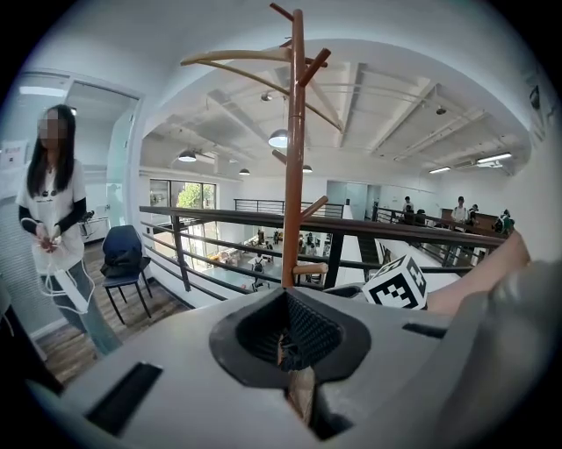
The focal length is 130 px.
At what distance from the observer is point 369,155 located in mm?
4810

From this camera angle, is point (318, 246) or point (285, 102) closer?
point (285, 102)

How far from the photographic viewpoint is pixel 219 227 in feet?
20.477

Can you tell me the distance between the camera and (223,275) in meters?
4.795

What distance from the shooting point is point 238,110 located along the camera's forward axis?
9.294ft

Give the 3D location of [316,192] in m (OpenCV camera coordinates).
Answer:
(1.591, -1.428, 5.869)

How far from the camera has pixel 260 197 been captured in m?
6.639

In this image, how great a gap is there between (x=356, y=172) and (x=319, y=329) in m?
6.497

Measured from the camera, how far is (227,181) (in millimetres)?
6302

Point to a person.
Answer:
(54, 206)

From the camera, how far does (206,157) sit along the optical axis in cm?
395.0

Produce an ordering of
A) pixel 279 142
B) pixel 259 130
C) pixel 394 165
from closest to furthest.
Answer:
pixel 279 142 → pixel 259 130 → pixel 394 165

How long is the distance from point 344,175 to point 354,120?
249.9 centimetres

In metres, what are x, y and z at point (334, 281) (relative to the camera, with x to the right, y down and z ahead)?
(0.298, 0.328, 0.691)

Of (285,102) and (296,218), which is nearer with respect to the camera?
(296,218)

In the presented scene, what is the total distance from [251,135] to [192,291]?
4.803 m

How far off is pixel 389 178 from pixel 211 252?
9.064 metres

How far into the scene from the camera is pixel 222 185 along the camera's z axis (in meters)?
6.070
